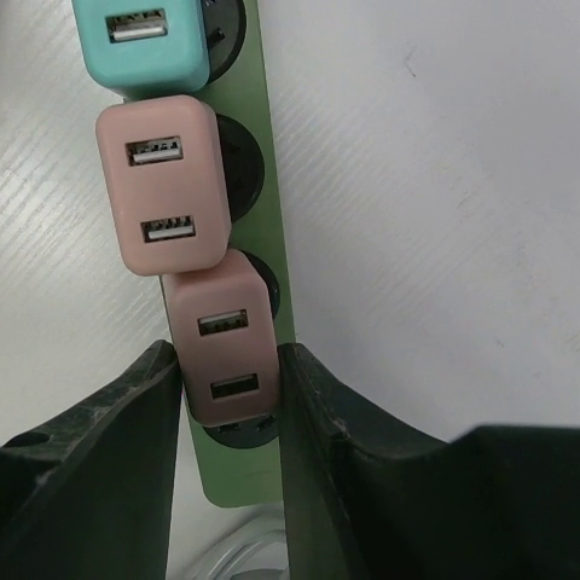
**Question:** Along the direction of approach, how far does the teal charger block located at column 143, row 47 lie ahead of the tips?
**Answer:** 1.3 cm

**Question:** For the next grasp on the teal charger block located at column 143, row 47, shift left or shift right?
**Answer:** left

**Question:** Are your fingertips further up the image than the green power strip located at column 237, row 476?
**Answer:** yes

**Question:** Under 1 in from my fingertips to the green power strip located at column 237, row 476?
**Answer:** no

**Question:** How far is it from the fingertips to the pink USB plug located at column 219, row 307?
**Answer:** 4.0 cm

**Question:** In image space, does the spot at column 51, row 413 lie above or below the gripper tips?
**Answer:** below

